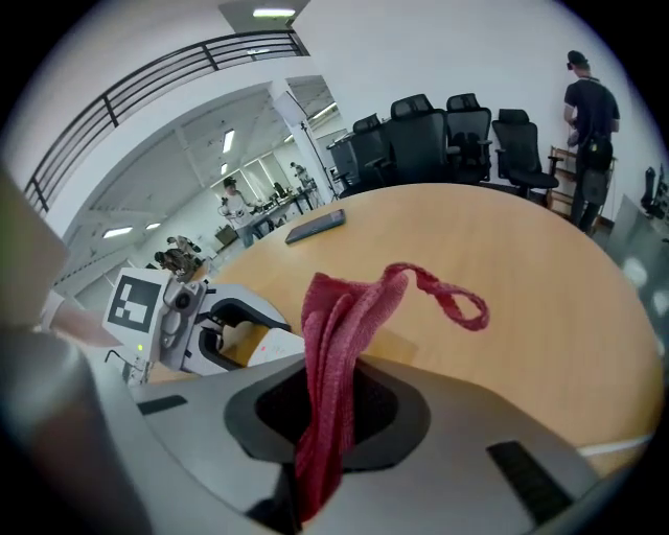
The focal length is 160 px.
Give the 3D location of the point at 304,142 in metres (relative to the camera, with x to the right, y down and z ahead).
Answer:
(-0.432, -2.130, 2.091)

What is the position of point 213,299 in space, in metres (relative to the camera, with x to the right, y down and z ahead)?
(-0.136, 0.029, 0.157)

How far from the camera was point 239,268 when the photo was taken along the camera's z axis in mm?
445

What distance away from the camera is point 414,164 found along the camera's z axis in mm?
1148

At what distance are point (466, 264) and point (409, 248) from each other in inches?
3.31

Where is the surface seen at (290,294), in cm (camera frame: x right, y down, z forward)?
(-6.7, 3.2, 25.2)

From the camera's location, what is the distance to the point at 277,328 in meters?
0.168

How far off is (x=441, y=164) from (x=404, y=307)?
1509mm

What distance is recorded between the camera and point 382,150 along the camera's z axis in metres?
1.444

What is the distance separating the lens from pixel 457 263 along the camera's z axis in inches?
6.55

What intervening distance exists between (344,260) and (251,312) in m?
0.159

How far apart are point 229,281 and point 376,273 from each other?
0.406m

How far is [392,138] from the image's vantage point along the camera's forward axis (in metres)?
1.127

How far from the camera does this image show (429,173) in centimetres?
111.0

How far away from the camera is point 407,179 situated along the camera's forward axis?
1.277 m

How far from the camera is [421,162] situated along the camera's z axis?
1.093 meters
